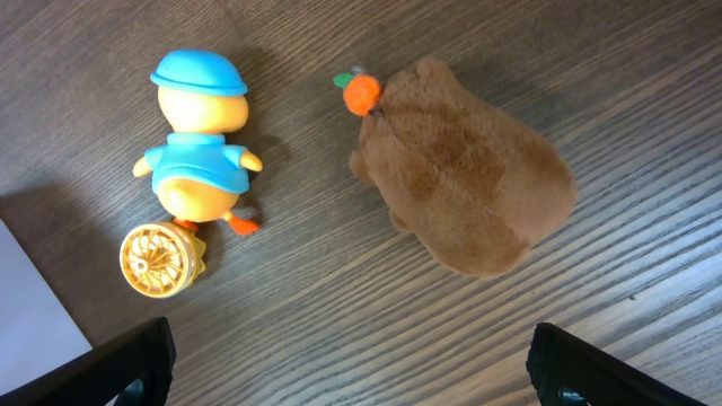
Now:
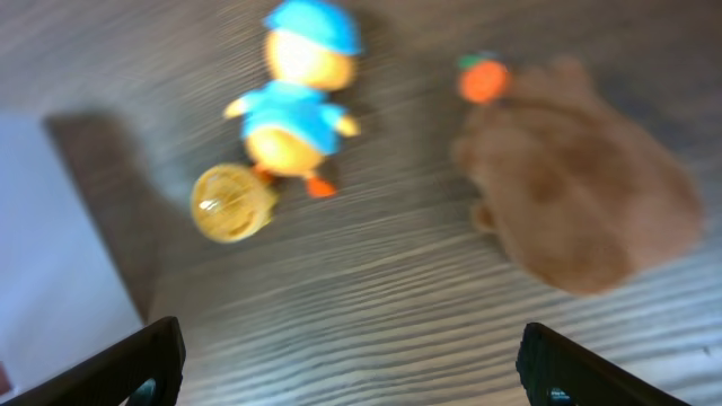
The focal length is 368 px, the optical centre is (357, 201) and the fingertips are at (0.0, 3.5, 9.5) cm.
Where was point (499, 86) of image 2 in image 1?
[374, 97]
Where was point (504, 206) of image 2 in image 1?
[399, 209]
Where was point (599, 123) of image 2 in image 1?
[459, 115]
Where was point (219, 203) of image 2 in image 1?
[146, 262]
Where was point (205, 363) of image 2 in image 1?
out of view
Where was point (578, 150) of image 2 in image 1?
[443, 144]
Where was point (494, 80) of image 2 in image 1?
[369, 92]
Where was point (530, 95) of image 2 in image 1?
[399, 100]
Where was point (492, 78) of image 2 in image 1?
[366, 91]
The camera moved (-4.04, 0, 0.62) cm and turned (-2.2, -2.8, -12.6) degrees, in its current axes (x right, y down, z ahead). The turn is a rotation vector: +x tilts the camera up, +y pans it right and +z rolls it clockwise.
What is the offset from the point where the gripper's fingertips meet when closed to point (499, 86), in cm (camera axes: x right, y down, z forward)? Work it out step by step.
Match in image 1: (374, 97)
Lens distortion: small
Without the rotation = (374, 97) rotated by (2.2, 2.8, 12.6) degrees = (416, 89)
Disparity in x = 416 - 499 = -83 px
Pixels from centre = 416 - 357 = 59 px
Depth = (focal length * move right - pixels from centre * move ahead) / disparity = (368 * (-4.04) - 59 * 0.62) / (-83) = (-1486.72 - 36.58) / (-83) = -1523.3 / (-83) = 18.4 cm
Right of the camera = (x - centre x) * depth / focal length = (499 - 357) * 18.4 / 368 = 7.1 cm
Down from the camera = (y - centre y) * depth / focal length = (86 - 201) * 18.4 / 368 = -5.8 cm
From the fingertips = (right, down, depth) - fingertips = (7.1, -5.8, 18.4) - (0.0, 3.5, 9.5) = (7.1, -9.3, 8.9) cm
Is that point where the fingertips would close? no
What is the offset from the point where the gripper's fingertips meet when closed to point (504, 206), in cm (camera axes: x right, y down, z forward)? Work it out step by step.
Match in image 1: (399, 209)
Lens distortion: small
Without the rotation = (399, 209) rotated by (2.2, 2.8, 12.6) degrees = (416, 206)
Disparity in x = 416 - 504 = -88 px
Pixels from centre = 416 - 357 = 59 px
Depth = (focal length * move right - pixels from centre * move ahead) / disparity = (368 * (-4.04) - 59 * 0.62) / (-88) = (-1486.72 - 36.58) / (-88) = -1523.3 / (-88) = 17.3 cm
Right of the camera = (x - centre x) * depth / focal length = (504 - 357) * 17.3 / 368 = 6.9 cm
Down from the camera = (y - centre y) * depth / focal length = (206 - 201) * 17.3 / 368 = 0.2 cm
From the fingertips = (right, down, depth) - fingertips = (6.9, 0.2, 17.3) - (0.0, 3.5, 9.5) = (6.9, -3.3, 7.8) cm
Is that point where the fingertips would close? no
